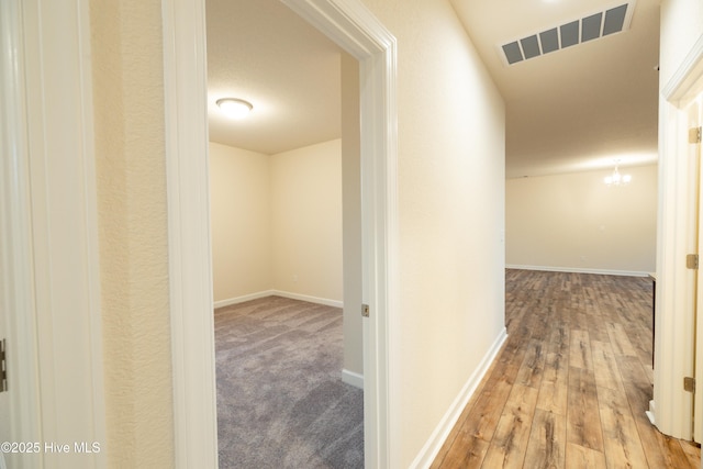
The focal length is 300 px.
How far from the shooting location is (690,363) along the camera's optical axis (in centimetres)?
169

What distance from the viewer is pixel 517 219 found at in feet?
27.6

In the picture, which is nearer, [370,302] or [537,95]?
[370,302]

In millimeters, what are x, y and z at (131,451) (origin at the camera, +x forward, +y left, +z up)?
(536, 397, -392)

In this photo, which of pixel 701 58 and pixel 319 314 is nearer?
pixel 701 58

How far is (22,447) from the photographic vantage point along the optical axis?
1.47 ft

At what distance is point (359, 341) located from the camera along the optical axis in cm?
240

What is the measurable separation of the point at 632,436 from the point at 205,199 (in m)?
2.57

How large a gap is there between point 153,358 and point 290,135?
409 cm

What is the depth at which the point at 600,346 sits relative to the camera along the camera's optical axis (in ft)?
10.0

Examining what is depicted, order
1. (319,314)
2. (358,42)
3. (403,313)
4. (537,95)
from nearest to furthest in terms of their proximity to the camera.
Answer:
(358,42), (403,313), (537,95), (319,314)

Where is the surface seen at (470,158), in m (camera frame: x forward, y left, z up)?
(2.28, -0.91, 0.58)

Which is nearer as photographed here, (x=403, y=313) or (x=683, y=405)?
(x=403, y=313)

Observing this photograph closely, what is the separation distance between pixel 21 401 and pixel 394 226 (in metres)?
1.09

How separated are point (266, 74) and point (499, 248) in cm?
284

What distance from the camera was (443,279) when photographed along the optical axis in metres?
1.80

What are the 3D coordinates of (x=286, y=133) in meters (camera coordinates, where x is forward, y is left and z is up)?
(4.16, 0.91, 1.41)

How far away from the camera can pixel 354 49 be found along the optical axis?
3.85 ft

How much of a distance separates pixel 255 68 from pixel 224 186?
260 centimetres

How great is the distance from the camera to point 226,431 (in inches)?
72.9

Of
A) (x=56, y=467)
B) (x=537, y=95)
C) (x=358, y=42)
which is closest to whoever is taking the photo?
(x=56, y=467)

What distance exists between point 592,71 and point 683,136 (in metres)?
1.36

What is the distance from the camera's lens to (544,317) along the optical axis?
4.01 meters
